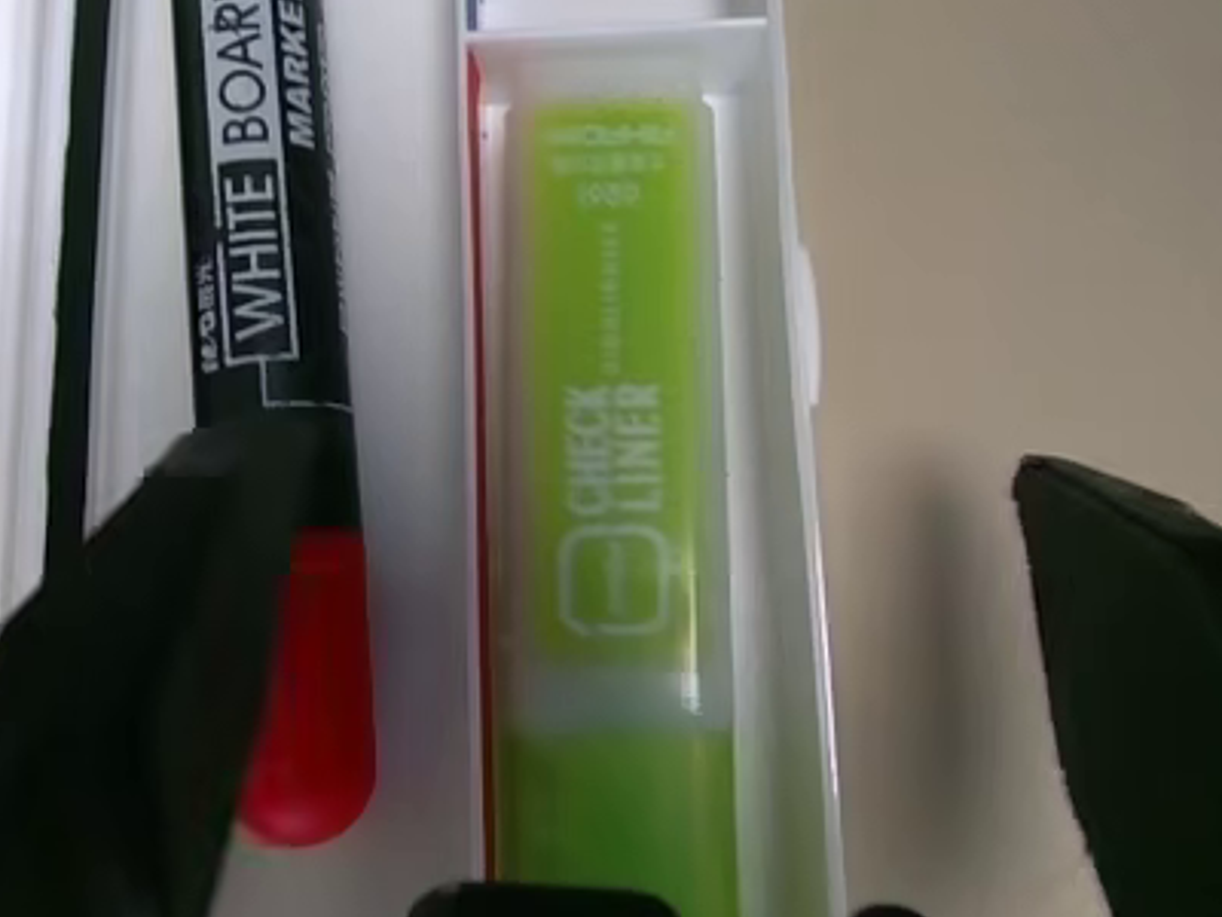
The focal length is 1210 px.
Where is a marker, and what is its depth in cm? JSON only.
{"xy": [255, 114], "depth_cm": 14.0}
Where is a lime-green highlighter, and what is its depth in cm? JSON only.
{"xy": [615, 732], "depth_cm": 12.6}
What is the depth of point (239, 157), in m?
0.139
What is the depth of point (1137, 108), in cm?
15.4
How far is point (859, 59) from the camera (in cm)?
15.7
